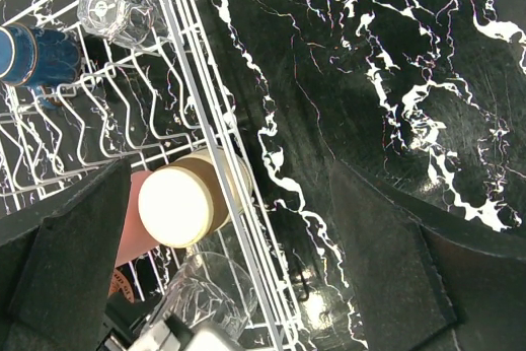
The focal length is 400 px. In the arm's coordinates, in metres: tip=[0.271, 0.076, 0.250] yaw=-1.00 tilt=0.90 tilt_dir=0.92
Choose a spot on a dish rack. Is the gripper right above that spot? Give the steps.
Dish rack: at (154, 103)
Spot straight below the gripper: (336, 128)
Gap right in the image ≈ -0.193 m
Gap up in the image ≈ 0.023 m
Image right, in the arm's axes = (cos(yaw), sin(yaw)) = (cos(-1.00), sin(-1.00)) = (0.540, -0.841)
Image up, in the arm's axes = (-sin(yaw), cos(yaw)) = (0.841, 0.540)
Move = gap right × image right + gap up × image up = -0.193 × (0.540, -0.841) + 0.023 × (0.841, 0.540) = (-0.085, 0.175) m
Goal = tip + move = (0.271, 0.076) + (-0.085, 0.175) = (0.186, 0.251) m
Length of the move = √((-0.085)² + 0.175²) = 0.195 m
Lined up (within 0.02 m)? 0.195 ≥ 0.02, so no
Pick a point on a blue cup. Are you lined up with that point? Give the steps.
Blue cup: at (34, 58)
Spot straight below the gripper: (336, 128)
Gap right in the image ≈ -0.272 m
Gap up in the image ≈ 0.069 m
Image right, in the arm's axes = (cos(yaw), sin(yaw)) = (cos(-1.00), sin(-1.00)) = (0.540, -0.841)
Image up, in the arm's axes = (-sin(yaw), cos(yaw)) = (0.841, 0.540)
Move = gap right × image right + gap up × image up = -0.272 × (0.540, -0.841) + 0.069 × (0.841, 0.540) = (-0.089, 0.266) m
Goal = tip + move = (0.271, 0.076) + (-0.089, 0.266) = (0.182, 0.342) m
Length of the move = √((-0.089)² + 0.266²) = 0.280 m
Lined up (within 0.02 m)? 0.280 ≥ 0.02, so no
